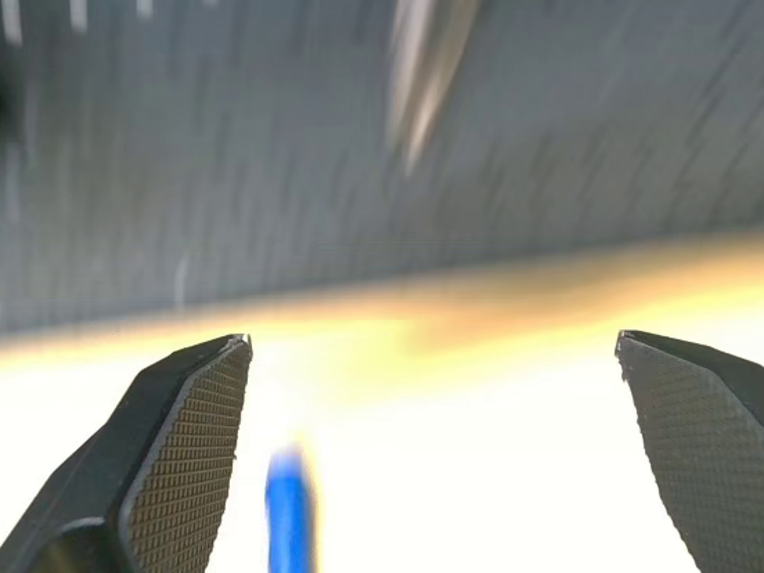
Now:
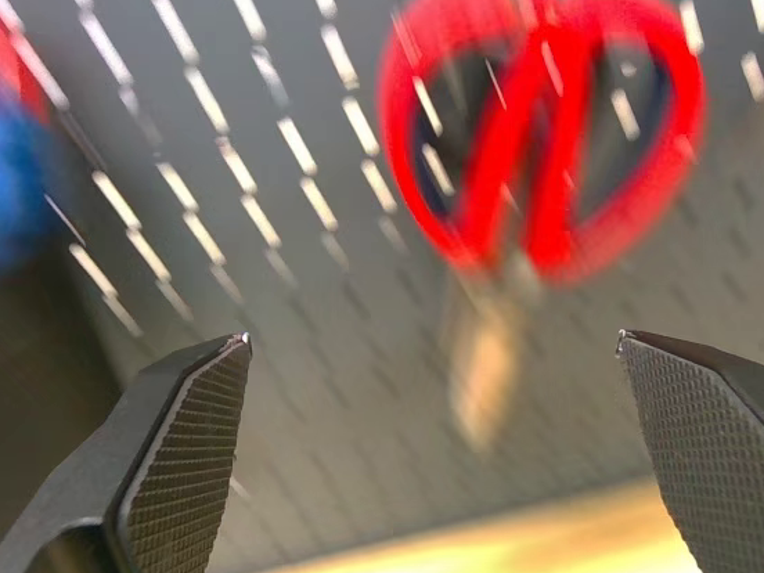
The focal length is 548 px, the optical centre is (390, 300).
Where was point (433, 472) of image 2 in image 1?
[374, 202]
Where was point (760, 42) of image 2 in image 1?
out of view
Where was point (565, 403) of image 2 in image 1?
[532, 126]
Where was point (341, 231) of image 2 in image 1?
out of view
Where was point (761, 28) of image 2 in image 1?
out of view
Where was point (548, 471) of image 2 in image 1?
[499, 218]
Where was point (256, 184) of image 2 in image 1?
out of view
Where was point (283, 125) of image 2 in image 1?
out of view
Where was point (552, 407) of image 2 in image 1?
[517, 130]
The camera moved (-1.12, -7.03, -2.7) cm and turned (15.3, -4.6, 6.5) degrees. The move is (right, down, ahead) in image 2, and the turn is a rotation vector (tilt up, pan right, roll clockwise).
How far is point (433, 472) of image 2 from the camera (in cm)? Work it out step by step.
Same point in image 1: (374, 202)
Lens distortion: small
With the camera's turn undone = (374, 202) rotated by (-15.3, 4.6, -6.5) degrees = (416, 349)
Shift in y = 349 - 472 = -123 px
Pixels from centre = 349 - 300 = 49 px
Depth = (focal length * move down - pixels from centre * move ahead) / shift = (548 * (-7.03) - 49 * (-2.7)) / (-123) = (-3852.44 - (-132.3)) / (-123) = -3720.14 / (-123) = 30.2 cm
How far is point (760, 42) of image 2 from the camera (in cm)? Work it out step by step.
Same point in image 1: out of view, so can't triangulate
Depth by eye ≈ 17.2 cm
